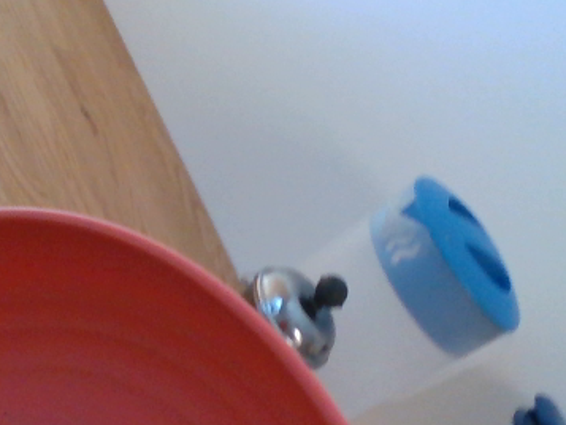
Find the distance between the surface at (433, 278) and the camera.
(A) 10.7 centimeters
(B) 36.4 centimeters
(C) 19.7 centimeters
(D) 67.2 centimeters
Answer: (D)
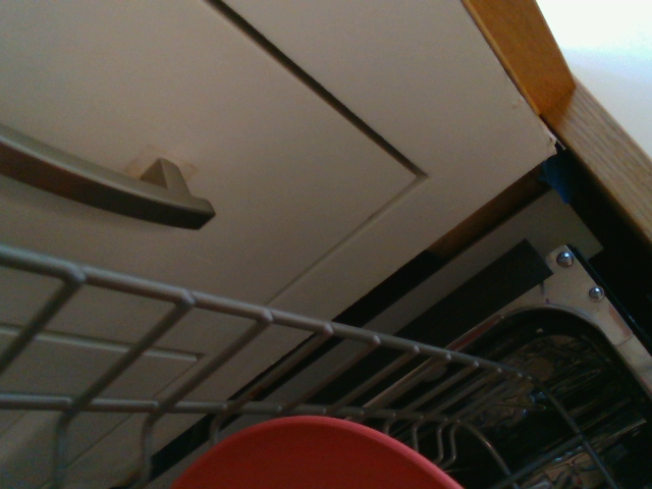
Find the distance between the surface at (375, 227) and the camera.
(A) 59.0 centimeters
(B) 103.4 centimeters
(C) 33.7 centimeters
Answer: (C)
